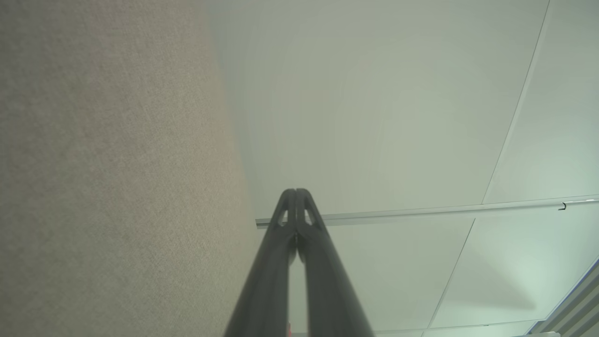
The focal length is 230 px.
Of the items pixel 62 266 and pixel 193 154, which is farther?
pixel 193 154

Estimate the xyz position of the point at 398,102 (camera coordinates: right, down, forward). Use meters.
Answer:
(0.266, -0.210, 0.618)

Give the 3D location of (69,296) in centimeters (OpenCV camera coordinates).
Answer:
(-14.7, 7.4, 13.6)

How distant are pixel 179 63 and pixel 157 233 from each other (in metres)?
0.197

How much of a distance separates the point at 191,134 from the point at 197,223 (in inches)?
4.38

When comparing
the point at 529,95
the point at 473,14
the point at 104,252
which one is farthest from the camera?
the point at 529,95

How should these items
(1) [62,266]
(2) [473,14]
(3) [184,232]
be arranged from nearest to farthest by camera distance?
1. (1) [62,266]
2. (3) [184,232]
3. (2) [473,14]

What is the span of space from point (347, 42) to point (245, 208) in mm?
464

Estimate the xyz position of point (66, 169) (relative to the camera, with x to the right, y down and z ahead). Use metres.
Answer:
(-0.146, -0.007, 0.136)

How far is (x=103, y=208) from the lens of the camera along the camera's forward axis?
0.526 feet

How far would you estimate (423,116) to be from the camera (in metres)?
0.633

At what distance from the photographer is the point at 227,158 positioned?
402 mm

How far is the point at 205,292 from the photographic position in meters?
0.291

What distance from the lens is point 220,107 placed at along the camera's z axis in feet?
1.285

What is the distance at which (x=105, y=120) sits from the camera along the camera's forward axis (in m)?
0.164

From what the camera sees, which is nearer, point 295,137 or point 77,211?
point 77,211

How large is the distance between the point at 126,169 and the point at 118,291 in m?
0.095

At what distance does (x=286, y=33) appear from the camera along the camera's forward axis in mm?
544

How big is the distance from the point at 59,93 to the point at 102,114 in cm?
3.0

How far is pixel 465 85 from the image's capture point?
58.6 centimetres

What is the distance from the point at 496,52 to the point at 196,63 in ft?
2.228

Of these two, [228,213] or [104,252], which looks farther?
[228,213]

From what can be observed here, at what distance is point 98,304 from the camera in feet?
0.509
